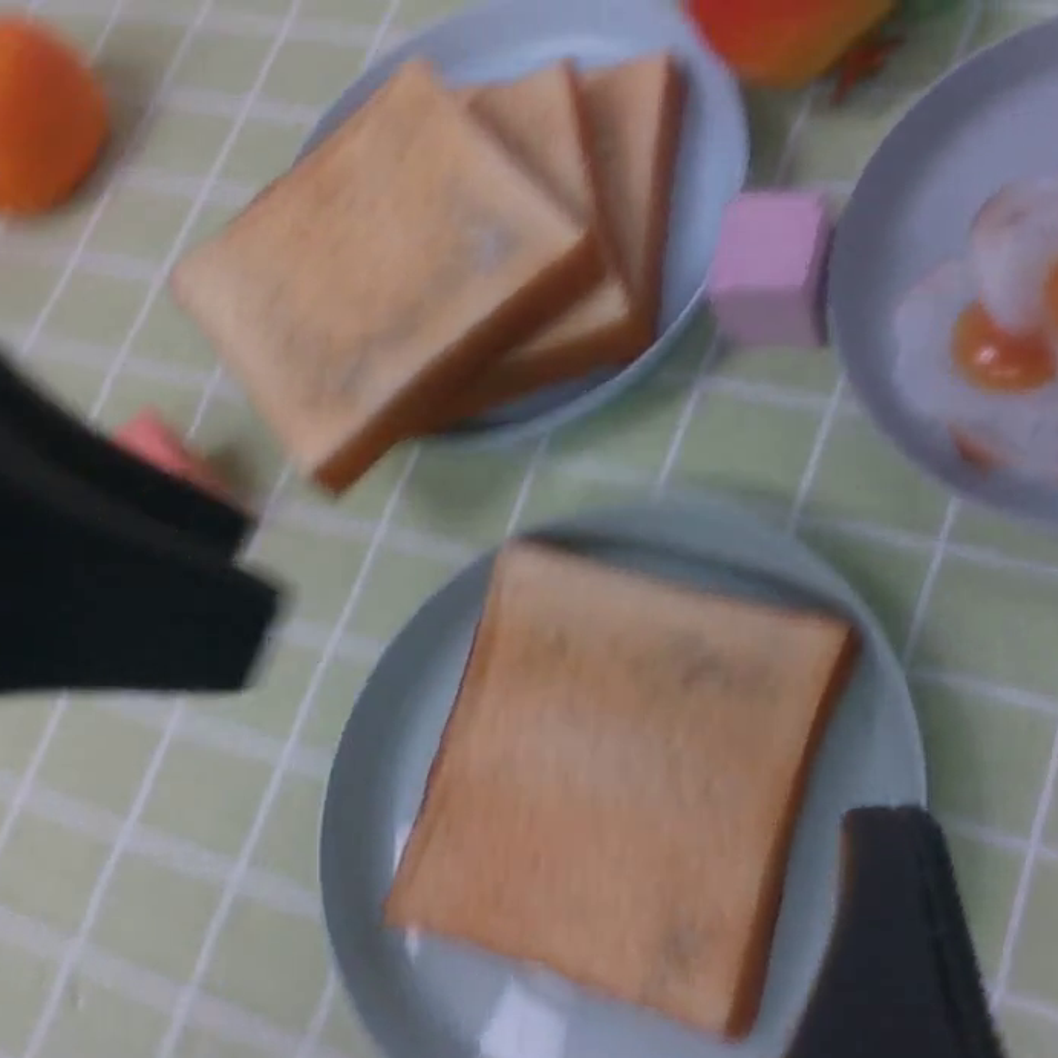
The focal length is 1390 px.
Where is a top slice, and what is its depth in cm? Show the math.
Location: (400, 257)
Endpoints: (250, 392), (513, 161)
Size in pixels = √((513 - 250)² + (392 - 161)²) = 350 px
True size ≈ 11.6 cm
Distance from the camera = focal length × true size / size in pixels = 1390 × 11.6 / 350 = 46.1 cm
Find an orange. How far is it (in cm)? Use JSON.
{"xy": [5, 104], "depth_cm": 54.8}
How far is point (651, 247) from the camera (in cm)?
47.9
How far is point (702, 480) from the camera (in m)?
0.456
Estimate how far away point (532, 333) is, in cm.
45.2
